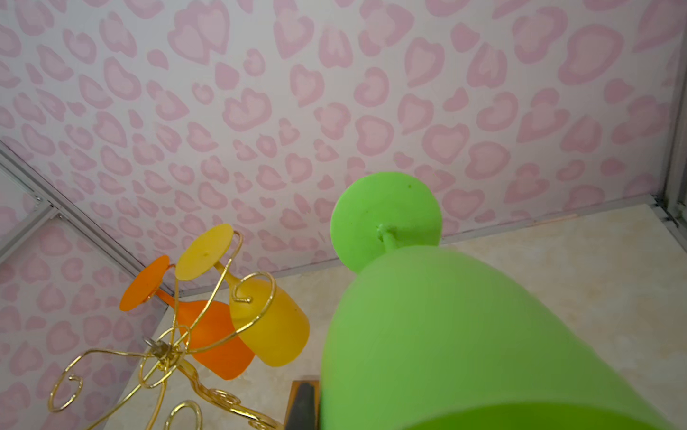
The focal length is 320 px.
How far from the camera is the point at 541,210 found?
0.618m

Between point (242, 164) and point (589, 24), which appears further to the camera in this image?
point (242, 164)

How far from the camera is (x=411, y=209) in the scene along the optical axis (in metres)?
0.166

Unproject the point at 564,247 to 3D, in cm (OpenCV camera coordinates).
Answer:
(35.3, 5.0, 54.8)

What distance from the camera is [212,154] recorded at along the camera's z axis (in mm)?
630

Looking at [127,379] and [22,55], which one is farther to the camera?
[127,379]

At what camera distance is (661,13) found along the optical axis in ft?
1.374

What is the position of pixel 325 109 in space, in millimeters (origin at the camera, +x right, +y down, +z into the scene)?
(-33, -168, 545)

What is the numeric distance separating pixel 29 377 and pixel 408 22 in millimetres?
1005

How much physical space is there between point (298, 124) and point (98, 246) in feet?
2.268

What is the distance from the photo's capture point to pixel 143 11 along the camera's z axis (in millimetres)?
479

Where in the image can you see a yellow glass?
(272,323)

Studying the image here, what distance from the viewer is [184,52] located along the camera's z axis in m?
0.512

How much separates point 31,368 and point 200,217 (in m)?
0.486

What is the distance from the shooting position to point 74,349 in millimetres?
732

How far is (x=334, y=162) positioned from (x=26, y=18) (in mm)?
576

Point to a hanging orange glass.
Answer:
[220,352]

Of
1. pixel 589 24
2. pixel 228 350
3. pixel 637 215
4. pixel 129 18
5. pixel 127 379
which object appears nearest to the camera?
pixel 228 350

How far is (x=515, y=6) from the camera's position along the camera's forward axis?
42.9 cm
